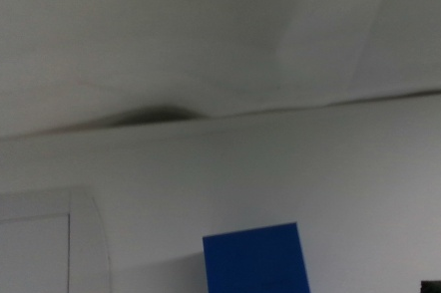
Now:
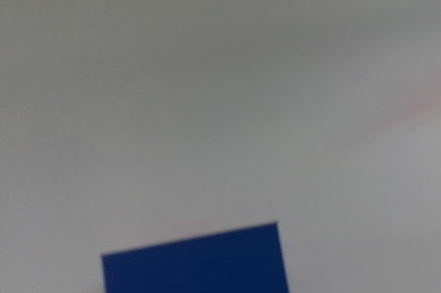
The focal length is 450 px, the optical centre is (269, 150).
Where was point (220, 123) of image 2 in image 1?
out of view
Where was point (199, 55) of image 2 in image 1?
out of view
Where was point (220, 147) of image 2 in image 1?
out of view
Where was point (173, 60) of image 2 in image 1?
out of view
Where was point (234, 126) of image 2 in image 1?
out of view
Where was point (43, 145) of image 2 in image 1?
out of view
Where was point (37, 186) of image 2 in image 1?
out of view
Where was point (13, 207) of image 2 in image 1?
out of view
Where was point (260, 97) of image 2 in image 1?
out of view
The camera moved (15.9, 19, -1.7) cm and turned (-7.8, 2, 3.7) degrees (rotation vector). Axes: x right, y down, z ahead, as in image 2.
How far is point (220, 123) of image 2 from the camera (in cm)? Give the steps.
Same point in image 1: out of view, so can't triangulate
Estimated depth ≈ 26.5 cm
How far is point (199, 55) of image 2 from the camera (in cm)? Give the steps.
Same point in image 1: out of view, so can't triangulate
Estimated depth ≈ 27.0 cm
